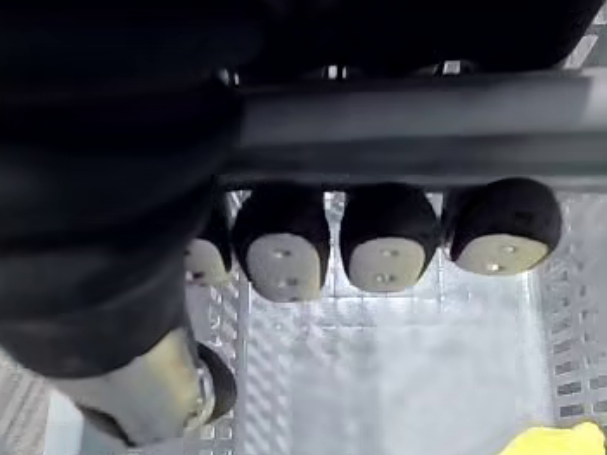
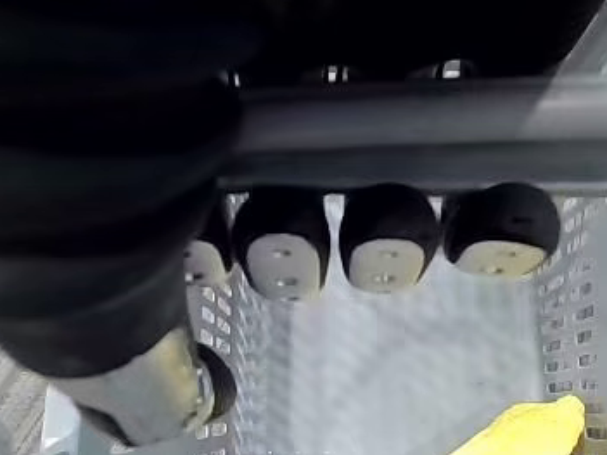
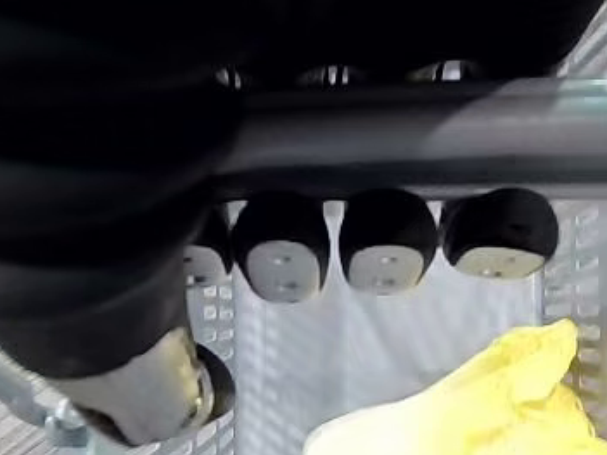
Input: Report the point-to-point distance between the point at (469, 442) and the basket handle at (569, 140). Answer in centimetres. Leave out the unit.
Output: 25.6
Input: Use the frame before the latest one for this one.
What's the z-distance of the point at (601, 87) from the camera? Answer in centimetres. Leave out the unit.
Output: 7.6
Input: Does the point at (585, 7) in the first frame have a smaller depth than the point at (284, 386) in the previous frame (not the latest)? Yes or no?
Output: yes
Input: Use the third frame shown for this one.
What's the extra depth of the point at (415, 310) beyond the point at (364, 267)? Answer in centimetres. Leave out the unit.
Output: 26.3
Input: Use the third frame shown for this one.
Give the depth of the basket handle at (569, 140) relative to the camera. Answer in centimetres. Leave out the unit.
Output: 7.7
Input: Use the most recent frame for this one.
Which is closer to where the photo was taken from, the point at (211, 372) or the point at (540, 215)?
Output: point at (540, 215)
